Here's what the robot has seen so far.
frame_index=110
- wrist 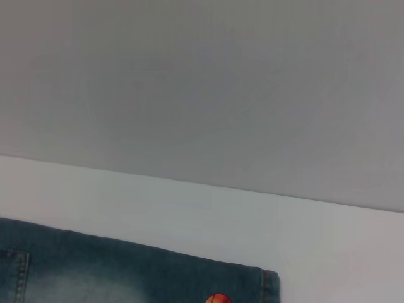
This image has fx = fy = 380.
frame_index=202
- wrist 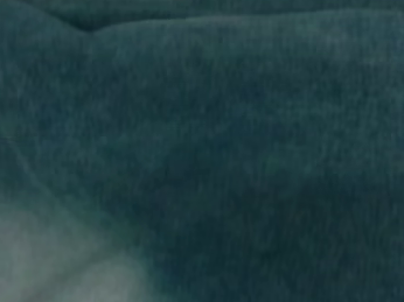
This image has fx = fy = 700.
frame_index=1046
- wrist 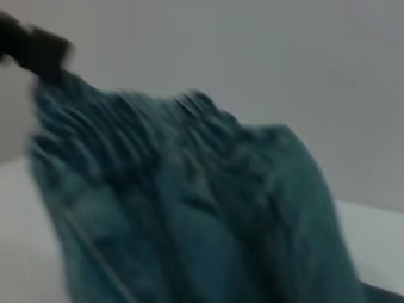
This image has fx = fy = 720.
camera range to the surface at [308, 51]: 19.9 inches
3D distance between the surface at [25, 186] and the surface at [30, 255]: 6.9 inches
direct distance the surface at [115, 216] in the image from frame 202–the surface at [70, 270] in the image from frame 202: 0.8 inches
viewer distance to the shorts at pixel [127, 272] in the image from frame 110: 15.7 inches
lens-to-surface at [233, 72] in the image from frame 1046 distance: 22.5 inches
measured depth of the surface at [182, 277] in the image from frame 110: 15.4 inches
